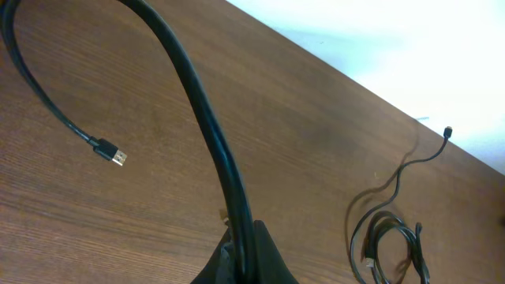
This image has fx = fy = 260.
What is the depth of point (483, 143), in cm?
67.1
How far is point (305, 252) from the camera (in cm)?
40.0
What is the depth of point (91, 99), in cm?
31.9
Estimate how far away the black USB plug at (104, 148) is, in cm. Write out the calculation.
Real size ≈ 4.7 cm
Edge pixels: (90, 139), (124, 161)
Size in pixels = √((124 - 90)² + (161 - 139)²) = 40 px
Depth = focal length · real size / size in pixels = 260 · 4.7 / 40 = 30.6 cm
